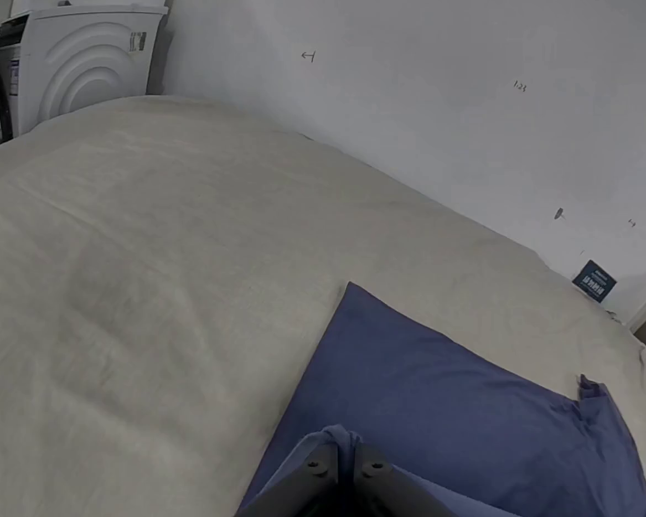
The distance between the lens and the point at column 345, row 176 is 77.5 centimetres.
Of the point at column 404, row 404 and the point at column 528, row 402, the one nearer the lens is the point at column 404, row 404.
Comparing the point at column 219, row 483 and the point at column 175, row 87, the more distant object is the point at column 175, row 87.
